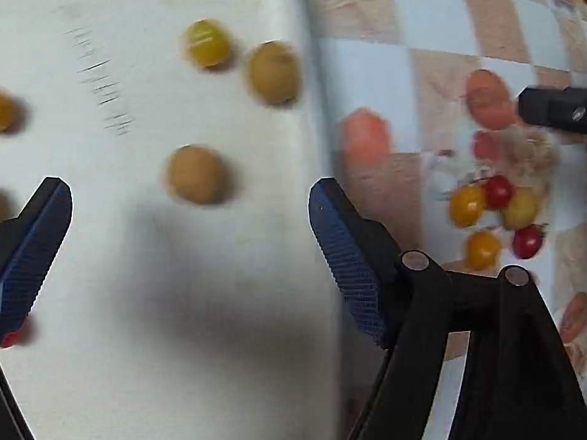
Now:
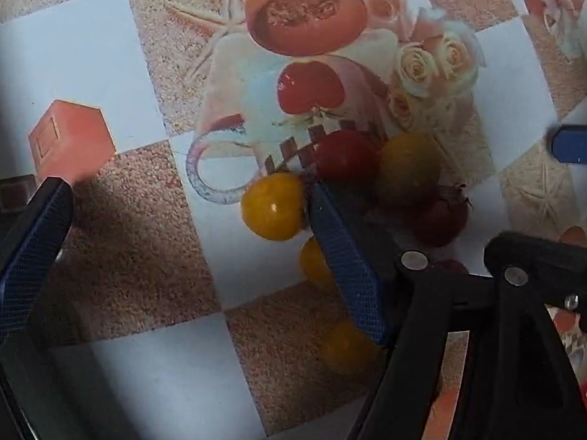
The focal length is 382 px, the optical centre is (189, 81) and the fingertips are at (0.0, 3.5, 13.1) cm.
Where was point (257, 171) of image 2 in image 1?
[455, 186]
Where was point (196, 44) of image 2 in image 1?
[438, 100]
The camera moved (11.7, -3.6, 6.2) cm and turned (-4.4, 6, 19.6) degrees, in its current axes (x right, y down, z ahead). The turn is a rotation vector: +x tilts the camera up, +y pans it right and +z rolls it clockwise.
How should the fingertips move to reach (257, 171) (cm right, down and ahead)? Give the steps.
Match in image 1: (455, 186)
Lens distortion: too large to triangulate
Estimated depth ≈ 12.7 cm
Right of the camera = (x - centre x) * depth / focal length = (257 - 189) * 12.7 / 382 = 2.3 cm
Down from the camera = (y - centre y) * depth / focal length = (171 - 81) * 12.7 / 382 = 3.0 cm
Offset = (right, down, depth) - fingertips = (2.3, 3.0, 12.7) - (0.0, 3.5, 13.1) = (2.3, -0.5, -0.4) cm
Between the fingers? maybe
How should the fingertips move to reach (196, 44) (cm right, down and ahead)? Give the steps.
Match in image 1: (438, 100)
Lens distortion: too large to triangulate
Estimated depth ≈ 14.0 cm
Right of the camera = (x - centre x) * depth / focal length = (196 - 189) * 14.0 / 382 = 0.3 cm
Down from the camera = (y - centre y) * depth / focal length = (44 - 81) * 14.0 / 382 = -1.4 cm
Offset = (right, down, depth) - fingertips = (0.3, -1.4, 14.0) - (0.0, 3.5, 13.1) = (0.3, -4.9, 0.9) cm
Between the fingers? no
